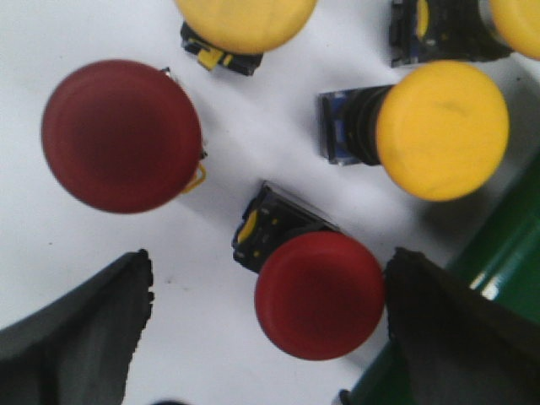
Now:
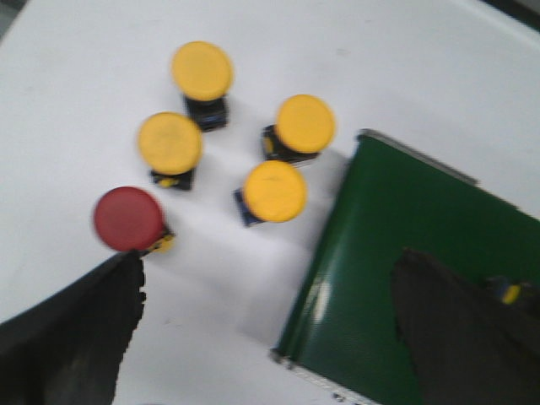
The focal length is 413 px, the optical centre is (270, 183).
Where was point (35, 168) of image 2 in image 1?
out of view
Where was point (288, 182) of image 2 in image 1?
[478, 121]
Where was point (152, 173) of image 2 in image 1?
[185, 30]
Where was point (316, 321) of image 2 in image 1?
hidden
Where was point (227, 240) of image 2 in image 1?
[290, 174]
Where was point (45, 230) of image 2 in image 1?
out of view
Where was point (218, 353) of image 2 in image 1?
[243, 336]
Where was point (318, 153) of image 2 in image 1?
[508, 56]
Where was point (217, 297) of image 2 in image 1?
hidden
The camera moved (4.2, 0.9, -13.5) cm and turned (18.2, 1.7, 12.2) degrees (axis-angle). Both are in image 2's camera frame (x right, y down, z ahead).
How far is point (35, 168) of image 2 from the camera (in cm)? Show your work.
Same point in image 1: out of view, so can't triangulate
Depth: about 30.3 cm
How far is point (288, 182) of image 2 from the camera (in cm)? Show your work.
Same point in image 1: (478, 121)
Lens distortion: small
With the camera's turn undone = (478, 121) rotated by (-18.2, -1.7, -12.2) degrees = (457, 212)
Shift in x = 457 - 288 = 169 px
Pixels from centre = 457 - 270 = 187 px
Depth = (focal length * move right - pixels from centre * move ahead) / shift = (413 * 4.2 - 187 * (-13.5)) / 169 = (1734.6 - (-2524.5)) / 169 = 4259.1 / 169 = 25.2 cm
